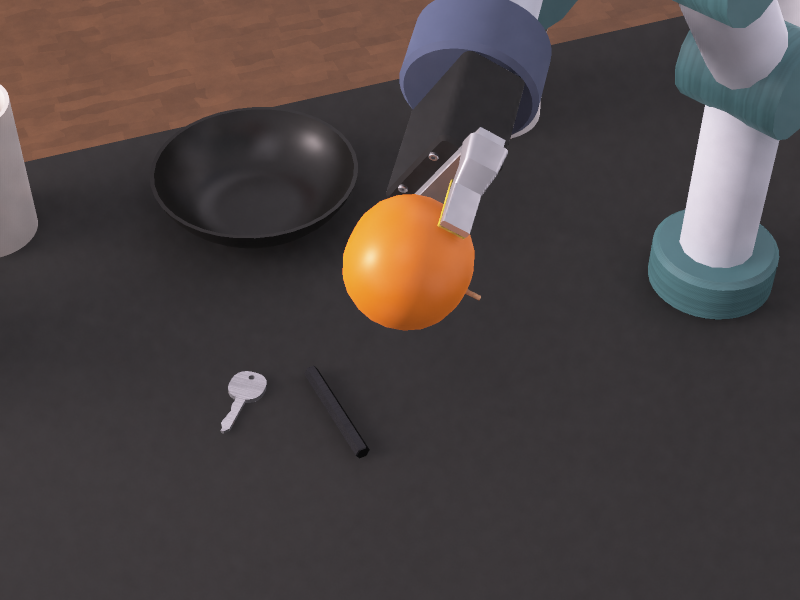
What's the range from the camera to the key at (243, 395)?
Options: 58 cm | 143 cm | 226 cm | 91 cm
91 cm
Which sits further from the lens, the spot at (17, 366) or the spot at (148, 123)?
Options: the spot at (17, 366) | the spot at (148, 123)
the spot at (148, 123)
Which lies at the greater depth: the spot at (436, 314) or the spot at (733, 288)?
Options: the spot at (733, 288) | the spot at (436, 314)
the spot at (733, 288)
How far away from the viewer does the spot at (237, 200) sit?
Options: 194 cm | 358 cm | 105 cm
105 cm
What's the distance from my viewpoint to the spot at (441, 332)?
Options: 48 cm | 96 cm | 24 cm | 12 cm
96 cm
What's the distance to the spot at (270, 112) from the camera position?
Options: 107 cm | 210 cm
107 cm
